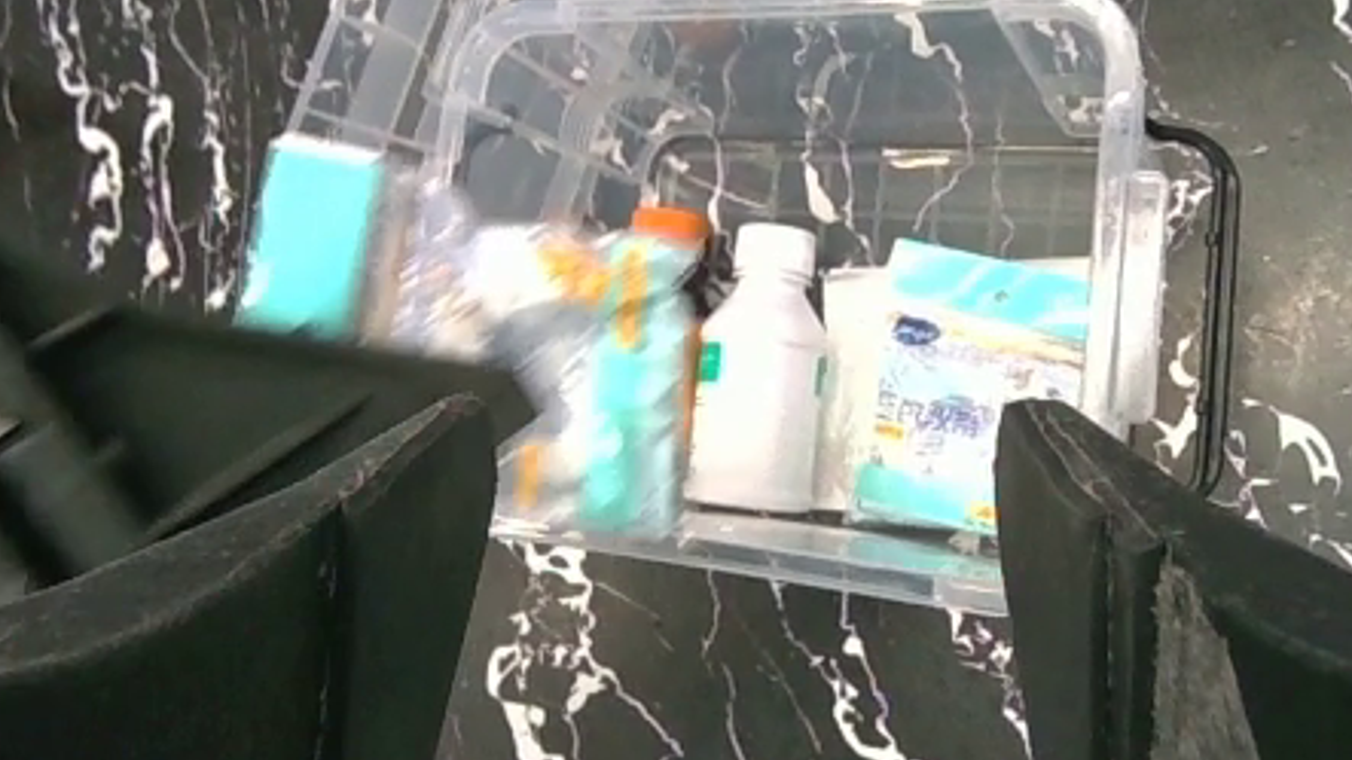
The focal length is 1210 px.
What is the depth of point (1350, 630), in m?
0.07
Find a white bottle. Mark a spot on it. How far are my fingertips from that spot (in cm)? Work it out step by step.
Where the fingertips would meet: pixel (742, 421), depth ≈ 14.9 cm
White bottle: pixel (761, 364), depth ≈ 41.2 cm
Ahead = object depth - fingertip depth = 41.2 - 14.9 = 26.3 cm
Right of the fingertips ≈ -0.8 cm
Down from the fingertips ≈ 1.0 cm
Distance = √(ahead² + right² + down²) = √(26.3² + (-0.8)² + 1.0²) = 26.3 cm
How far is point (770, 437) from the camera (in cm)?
40.8
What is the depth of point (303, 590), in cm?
9.1
